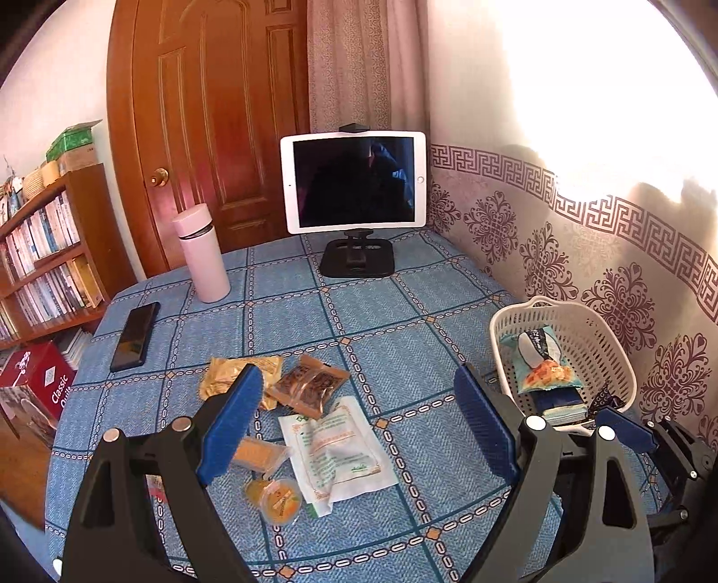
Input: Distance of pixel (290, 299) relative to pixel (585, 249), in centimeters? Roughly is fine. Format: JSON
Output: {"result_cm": 44}
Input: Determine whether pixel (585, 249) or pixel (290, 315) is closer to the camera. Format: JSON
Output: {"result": "pixel (585, 249)"}
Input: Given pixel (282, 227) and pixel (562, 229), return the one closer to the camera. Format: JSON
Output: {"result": "pixel (562, 229)"}
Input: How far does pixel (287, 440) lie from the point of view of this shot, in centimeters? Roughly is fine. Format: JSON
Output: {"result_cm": 23}
